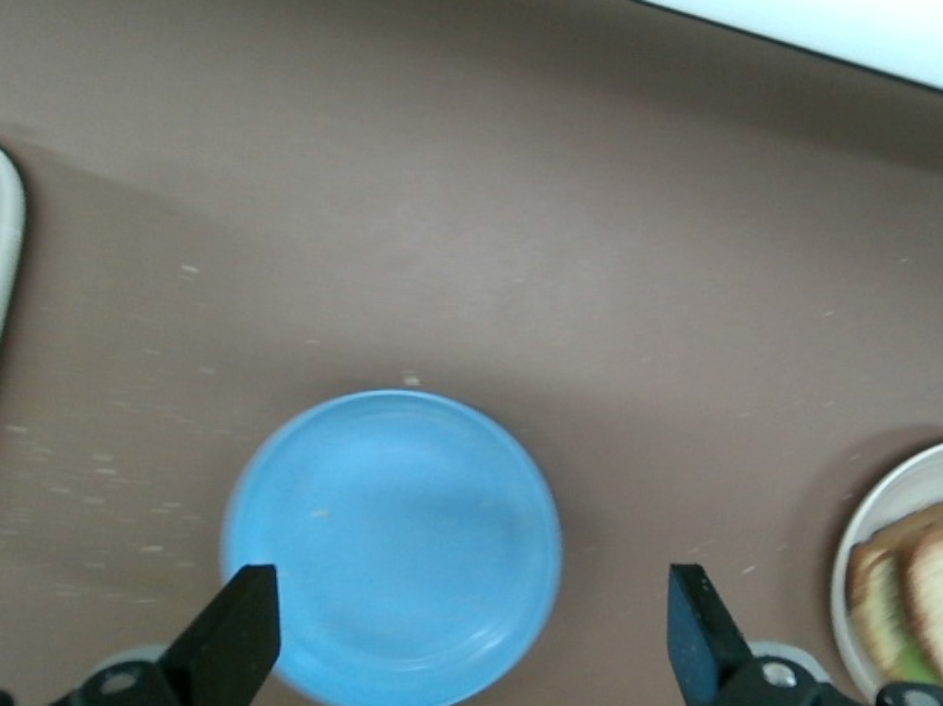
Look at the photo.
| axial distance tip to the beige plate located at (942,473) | 26.5cm |
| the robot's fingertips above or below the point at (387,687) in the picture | Above |
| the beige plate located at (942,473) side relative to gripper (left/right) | Right |
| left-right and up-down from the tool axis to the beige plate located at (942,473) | Right: 29.0cm, then down: 5.7cm |
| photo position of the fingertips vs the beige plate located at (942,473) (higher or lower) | Lower |
